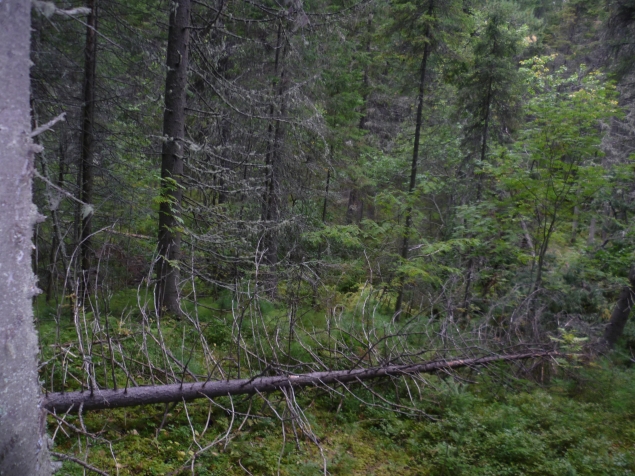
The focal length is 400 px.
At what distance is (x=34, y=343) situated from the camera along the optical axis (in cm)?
189

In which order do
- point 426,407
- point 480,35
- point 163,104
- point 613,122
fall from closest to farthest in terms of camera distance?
1. point 426,407
2. point 163,104
3. point 480,35
4. point 613,122

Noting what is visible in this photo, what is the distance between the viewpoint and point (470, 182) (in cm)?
1432

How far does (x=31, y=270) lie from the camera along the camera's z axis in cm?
187

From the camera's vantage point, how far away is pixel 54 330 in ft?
18.0

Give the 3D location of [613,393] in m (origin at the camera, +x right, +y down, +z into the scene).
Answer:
(4.47, 2.35, 6.02)

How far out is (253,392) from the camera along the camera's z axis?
4.24 metres

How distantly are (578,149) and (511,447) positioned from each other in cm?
584

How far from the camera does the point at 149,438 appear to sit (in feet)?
13.2

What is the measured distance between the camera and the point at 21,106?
176 centimetres

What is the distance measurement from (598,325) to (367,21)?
11876 millimetres

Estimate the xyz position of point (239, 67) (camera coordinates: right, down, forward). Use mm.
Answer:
(-2241, -4899, 11461)

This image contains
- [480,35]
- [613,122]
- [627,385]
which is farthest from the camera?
[613,122]

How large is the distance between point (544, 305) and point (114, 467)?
7584 mm

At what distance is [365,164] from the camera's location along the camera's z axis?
14.8m

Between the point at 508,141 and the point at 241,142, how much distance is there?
9618 mm

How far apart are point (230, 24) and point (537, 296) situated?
10286mm

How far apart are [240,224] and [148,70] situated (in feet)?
11.7

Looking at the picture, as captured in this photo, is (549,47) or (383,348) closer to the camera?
(383,348)

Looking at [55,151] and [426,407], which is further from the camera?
[55,151]

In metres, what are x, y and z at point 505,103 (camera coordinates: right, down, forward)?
(6.33, -4.53, 13.42)

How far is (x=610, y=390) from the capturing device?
6.12m

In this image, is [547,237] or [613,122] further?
[613,122]
